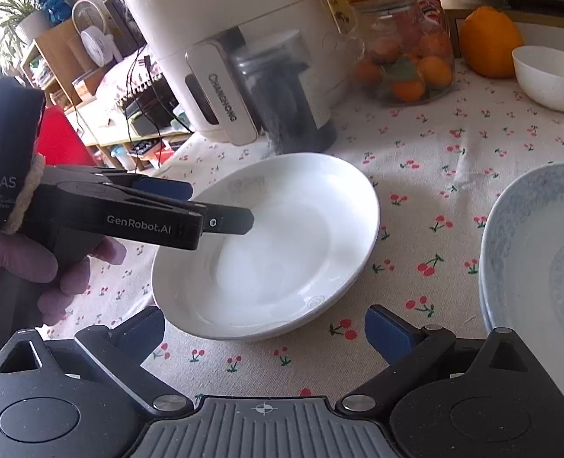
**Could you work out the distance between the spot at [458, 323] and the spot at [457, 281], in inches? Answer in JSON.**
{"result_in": 1.1}

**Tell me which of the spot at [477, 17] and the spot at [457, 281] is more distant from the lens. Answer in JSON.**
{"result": "spot at [477, 17]"}

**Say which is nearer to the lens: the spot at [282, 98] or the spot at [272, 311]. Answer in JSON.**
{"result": "spot at [272, 311]"}

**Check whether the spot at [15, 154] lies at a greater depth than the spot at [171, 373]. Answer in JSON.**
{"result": false}

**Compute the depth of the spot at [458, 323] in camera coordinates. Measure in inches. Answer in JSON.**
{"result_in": 6.1}

